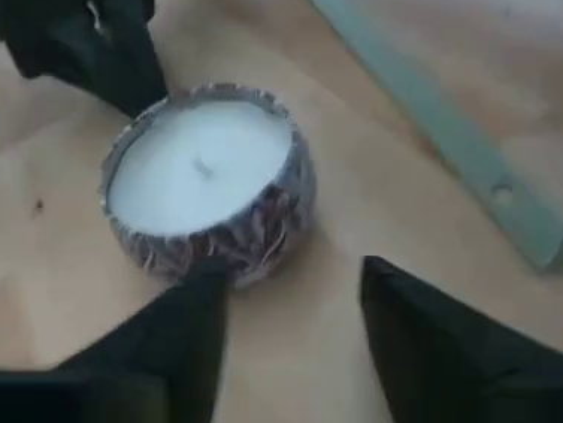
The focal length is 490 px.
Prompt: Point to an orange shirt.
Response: not in frame

